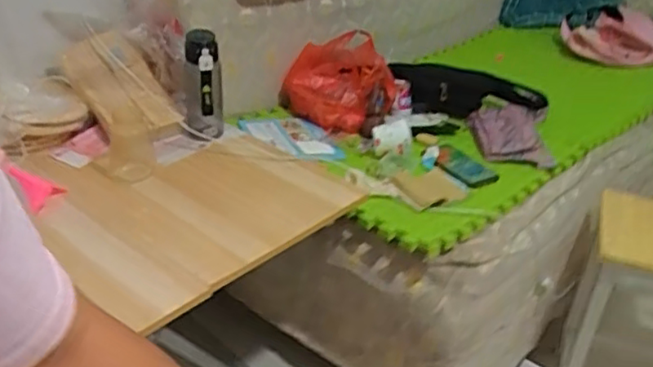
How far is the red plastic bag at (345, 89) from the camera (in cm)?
145.8
